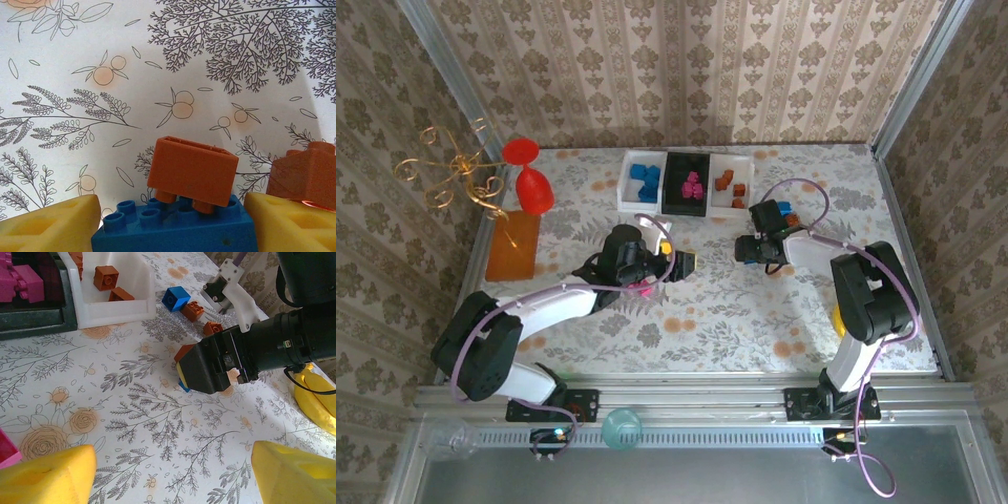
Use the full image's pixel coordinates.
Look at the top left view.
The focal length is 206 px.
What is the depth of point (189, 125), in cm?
10.8
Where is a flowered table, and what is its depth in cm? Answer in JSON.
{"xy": [157, 79], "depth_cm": 11.0}
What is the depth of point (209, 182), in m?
0.075
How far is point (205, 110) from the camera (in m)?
0.108
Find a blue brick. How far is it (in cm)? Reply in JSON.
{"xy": [173, 231], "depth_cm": 7.1}
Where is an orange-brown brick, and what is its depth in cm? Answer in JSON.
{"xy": [191, 170], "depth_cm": 7.6}
